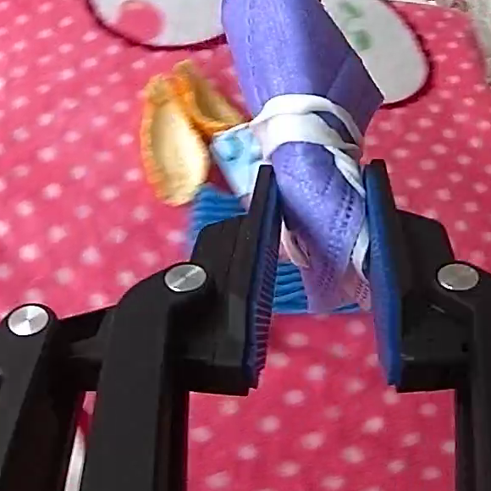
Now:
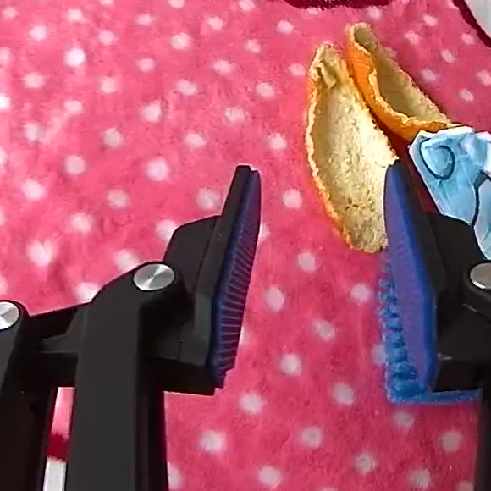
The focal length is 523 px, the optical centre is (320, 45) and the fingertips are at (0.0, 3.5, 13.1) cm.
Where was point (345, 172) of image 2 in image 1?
[168, 157]
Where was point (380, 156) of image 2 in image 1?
[193, 147]
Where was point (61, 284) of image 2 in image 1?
out of view
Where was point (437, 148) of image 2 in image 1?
[227, 140]
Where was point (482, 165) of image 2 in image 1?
[257, 151]
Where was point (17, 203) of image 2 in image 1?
out of view
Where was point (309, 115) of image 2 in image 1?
[144, 121]
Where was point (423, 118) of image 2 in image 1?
[223, 123]
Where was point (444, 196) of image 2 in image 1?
[230, 172]
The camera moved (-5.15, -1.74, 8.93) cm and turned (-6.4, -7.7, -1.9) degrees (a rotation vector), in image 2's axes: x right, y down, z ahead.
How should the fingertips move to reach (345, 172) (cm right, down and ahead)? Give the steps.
Same point in image 1: (168, 157)
Lens distortion: too large to triangulate
Estimated depth ≈ 17.2 cm
Right of the camera = (x − centre x) × depth ÷ focal length = (345 − 320) × 17.2 ÷ 523 = 0.8 cm
Down from the camera = (y − centre y) × depth ÷ focal length = (172 − 45) × 17.2 ÷ 523 = 4.2 cm
Offset = (right, down, depth) − fingertips = (0.8, 4.2, 17.2) − (0.0, 3.5, 13.1) = (0.8, 0.7, 4.1) cm
Is that point where the fingertips would close? no
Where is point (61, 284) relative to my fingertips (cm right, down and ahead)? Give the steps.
Same point in image 1: out of view, so can't triangulate
Estimated depth ≈ 12.8 cm
Right of the camera ≈ -7.6 cm
Down from the camera ≈ 7.0 cm
Offset = (right, down, depth) − fingertips = (-7.6, 7.0, 12.8) − (0.0, 3.5, 13.1) = (-7.6, 3.5, -0.3) cm
Is that point where the fingertips would close? no
